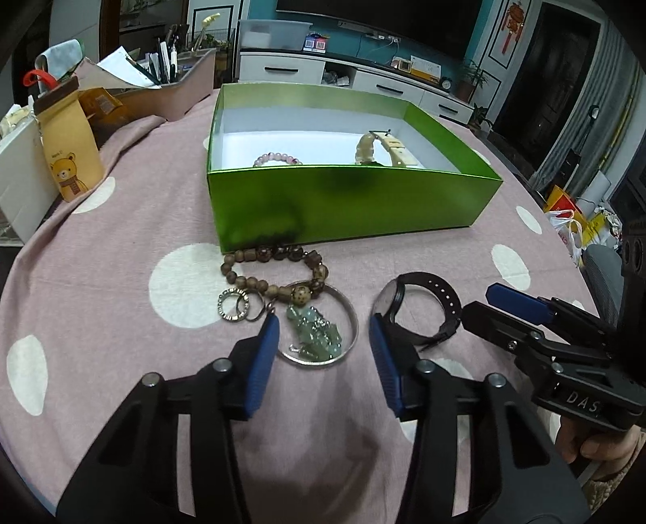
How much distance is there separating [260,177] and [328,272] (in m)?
0.079

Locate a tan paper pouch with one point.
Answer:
(68, 149)

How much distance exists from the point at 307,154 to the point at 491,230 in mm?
254

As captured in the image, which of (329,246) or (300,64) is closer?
(329,246)

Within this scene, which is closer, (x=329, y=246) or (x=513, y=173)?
(x=329, y=246)

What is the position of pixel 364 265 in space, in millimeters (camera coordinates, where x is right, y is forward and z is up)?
(33, 195, -8)

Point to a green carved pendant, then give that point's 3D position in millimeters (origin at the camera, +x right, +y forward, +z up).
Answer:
[314, 333], at (-5, 142, -46)

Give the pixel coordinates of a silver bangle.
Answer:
(353, 322)

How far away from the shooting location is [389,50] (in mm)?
1503

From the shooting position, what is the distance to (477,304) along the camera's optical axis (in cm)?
12.0

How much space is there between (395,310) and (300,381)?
7.0 centimetres

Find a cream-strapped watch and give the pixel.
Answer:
[384, 149]

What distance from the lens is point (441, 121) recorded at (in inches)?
20.52

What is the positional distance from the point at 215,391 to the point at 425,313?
0.529ft

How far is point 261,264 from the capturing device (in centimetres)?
17.8

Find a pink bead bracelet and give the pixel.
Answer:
(278, 159)

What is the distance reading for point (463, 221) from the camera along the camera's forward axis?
243 mm

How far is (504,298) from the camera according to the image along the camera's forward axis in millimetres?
152

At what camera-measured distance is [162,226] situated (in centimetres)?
17.9

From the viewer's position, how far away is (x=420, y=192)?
181 millimetres

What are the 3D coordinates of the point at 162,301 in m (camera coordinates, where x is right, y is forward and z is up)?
(-0.110, 0.143, -0.031)

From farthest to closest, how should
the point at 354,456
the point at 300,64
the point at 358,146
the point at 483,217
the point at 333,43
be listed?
the point at 333,43
the point at 300,64
the point at 483,217
the point at 358,146
the point at 354,456

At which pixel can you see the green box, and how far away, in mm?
(355, 202), 172 mm
